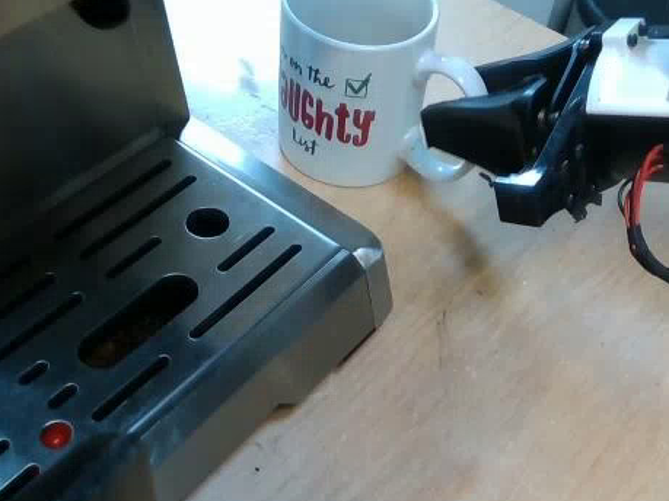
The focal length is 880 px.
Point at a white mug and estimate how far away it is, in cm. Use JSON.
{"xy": [359, 61], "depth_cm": 42.8}
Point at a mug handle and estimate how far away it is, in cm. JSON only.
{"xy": [459, 70], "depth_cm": 44.3}
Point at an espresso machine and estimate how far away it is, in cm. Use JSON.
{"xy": [131, 289], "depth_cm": 36.1}
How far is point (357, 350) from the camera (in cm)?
42.6
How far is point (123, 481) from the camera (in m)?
0.105
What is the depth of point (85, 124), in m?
0.379
